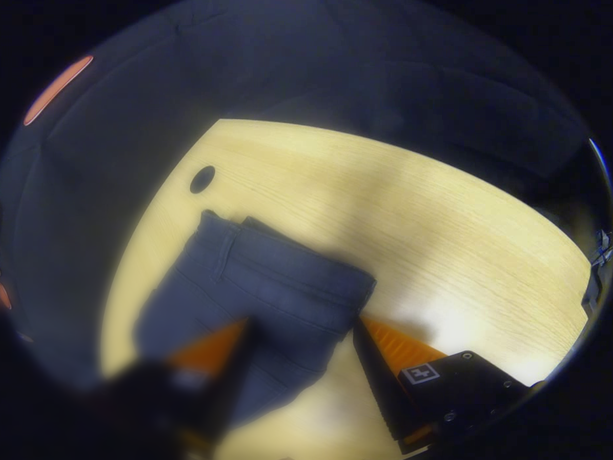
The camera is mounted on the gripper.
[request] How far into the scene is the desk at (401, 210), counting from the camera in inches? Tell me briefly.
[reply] The desk at (401, 210) is at a depth of 7.1 inches.
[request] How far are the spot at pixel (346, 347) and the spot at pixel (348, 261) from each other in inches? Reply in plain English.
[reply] Straight-line distance, the spot at pixel (346, 347) to the spot at pixel (348, 261): 3.3 inches.
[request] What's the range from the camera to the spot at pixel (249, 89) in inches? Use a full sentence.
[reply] The camera's distance to the spot at pixel (249, 89) comes out to 14.2 inches.
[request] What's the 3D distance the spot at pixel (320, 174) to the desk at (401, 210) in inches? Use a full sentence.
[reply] The 3D distance between the spot at pixel (320, 174) and the desk at (401, 210) comes to 3.9 inches.
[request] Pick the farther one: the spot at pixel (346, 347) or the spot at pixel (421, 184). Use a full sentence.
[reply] Between the spot at pixel (421, 184) and the spot at pixel (346, 347), the one that lies farther from the camera is the spot at pixel (421, 184).
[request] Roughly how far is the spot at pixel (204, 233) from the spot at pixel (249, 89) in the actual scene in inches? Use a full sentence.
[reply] From the spot at pixel (204, 233) to the spot at pixel (249, 89) it is 15.6 inches.
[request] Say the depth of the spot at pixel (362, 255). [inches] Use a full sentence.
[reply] The distance between the lens and the spot at pixel (362, 255) is 6.9 inches.
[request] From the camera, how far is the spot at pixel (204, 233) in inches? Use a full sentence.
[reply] The spot at pixel (204, 233) is at a depth of 8.1 inches.
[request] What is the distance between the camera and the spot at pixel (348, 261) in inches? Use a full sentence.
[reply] The picture puts the spot at pixel (348, 261) at a depth of 7.0 inches.
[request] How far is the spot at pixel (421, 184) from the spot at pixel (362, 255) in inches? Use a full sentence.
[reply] The segment joining the spot at pixel (421, 184) and the spot at pixel (362, 255) has a length of 4.0 inches.
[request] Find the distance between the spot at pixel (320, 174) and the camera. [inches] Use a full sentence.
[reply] Seen from the camera, the spot at pixel (320, 174) lies at a depth of 9.0 inches.
